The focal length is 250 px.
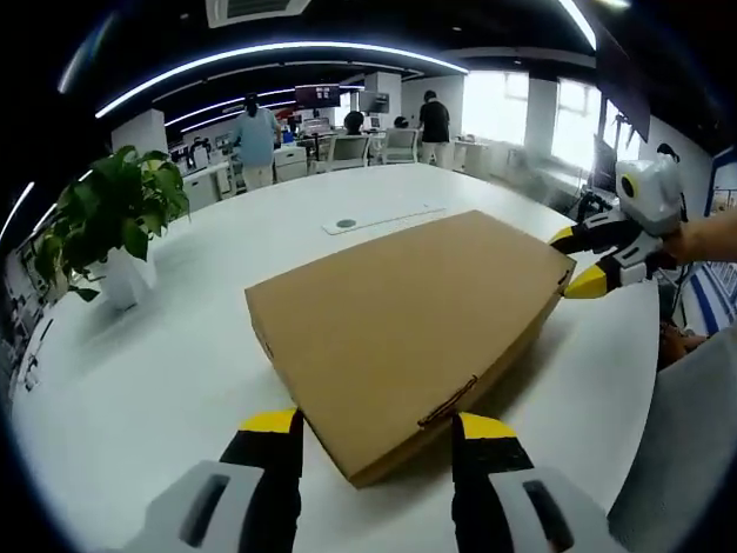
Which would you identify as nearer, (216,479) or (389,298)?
(216,479)

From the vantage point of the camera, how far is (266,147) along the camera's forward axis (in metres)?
2.204

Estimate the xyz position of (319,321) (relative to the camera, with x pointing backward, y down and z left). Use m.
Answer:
(-0.139, 0.026, 0.029)

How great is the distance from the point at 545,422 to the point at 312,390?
8.29 inches

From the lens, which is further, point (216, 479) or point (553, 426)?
point (553, 426)

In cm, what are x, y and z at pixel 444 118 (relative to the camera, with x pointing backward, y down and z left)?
(-279.5, -221.0, -100.8)

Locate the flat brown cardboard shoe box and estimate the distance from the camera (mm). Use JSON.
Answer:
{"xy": [403, 334], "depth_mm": 130}

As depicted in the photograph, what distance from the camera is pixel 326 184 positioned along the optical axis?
0.816m

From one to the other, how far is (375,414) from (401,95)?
22.786ft

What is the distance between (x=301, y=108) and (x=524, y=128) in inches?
147.56

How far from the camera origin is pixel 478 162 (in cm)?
399.6

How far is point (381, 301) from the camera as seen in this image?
151 mm

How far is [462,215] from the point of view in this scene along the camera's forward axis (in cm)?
27.7

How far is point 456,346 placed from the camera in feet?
0.398

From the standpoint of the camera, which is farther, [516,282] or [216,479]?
[516,282]

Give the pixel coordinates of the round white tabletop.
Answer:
[145,381]

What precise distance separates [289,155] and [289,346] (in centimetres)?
299.4

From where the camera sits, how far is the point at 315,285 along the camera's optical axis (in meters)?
0.167

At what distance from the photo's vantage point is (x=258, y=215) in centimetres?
60.0
